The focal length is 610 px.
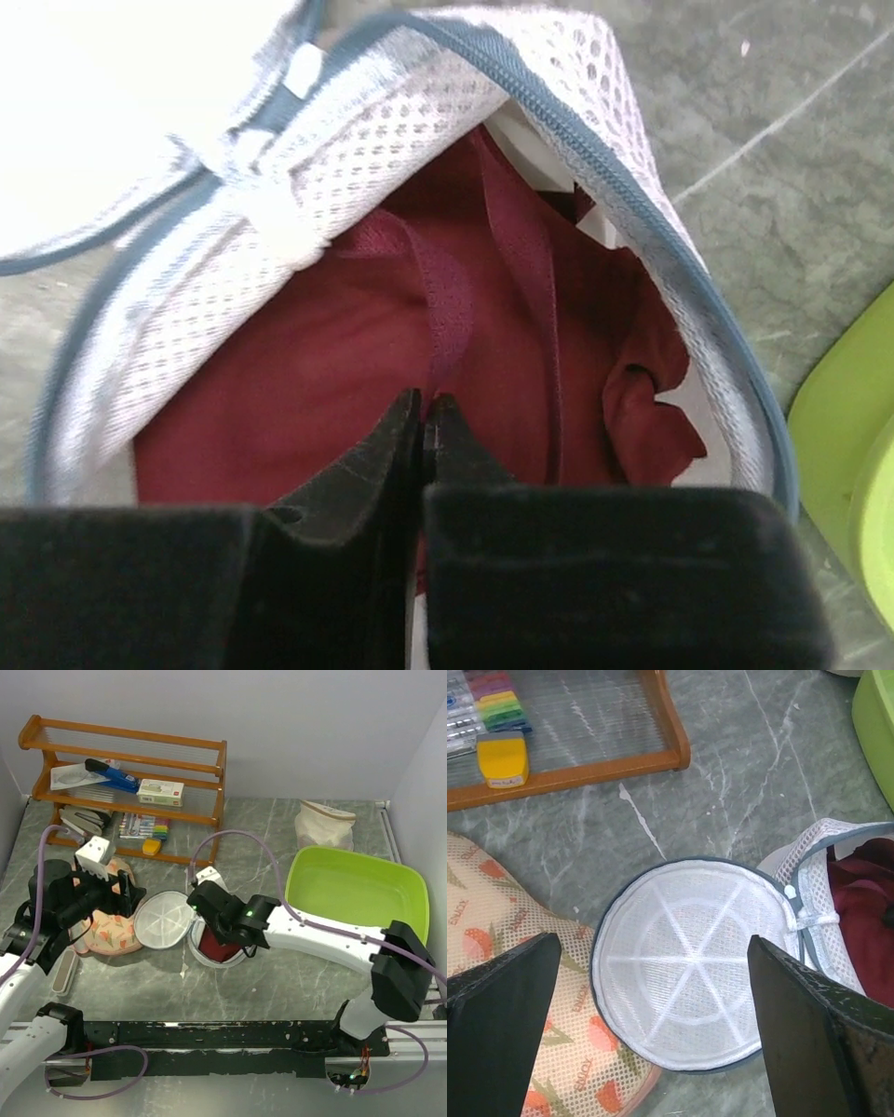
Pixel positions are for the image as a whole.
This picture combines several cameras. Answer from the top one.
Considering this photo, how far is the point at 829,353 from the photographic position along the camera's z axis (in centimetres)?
26.9

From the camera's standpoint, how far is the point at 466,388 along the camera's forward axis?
0.159 metres

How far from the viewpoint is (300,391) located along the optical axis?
0.168 metres

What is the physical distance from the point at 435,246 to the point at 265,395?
62mm

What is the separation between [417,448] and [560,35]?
7.6 centimetres

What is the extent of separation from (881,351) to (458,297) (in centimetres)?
18.6

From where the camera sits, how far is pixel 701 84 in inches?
9.48

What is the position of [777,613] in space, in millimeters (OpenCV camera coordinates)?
(16, 14, 30)

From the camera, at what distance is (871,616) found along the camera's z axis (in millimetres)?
325

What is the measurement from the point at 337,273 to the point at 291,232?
45 mm

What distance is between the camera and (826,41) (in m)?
0.243

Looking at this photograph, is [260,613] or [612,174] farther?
[612,174]

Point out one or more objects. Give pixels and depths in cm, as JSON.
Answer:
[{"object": "bra strap", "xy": [449, 293], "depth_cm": 16.2}]

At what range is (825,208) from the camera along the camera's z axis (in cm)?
26.2

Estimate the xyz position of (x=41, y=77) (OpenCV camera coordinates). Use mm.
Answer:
(-140, -89, 207)

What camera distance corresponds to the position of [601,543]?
3.2cm

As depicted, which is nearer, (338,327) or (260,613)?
(260,613)

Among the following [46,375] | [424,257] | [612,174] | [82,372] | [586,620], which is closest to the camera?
[586,620]
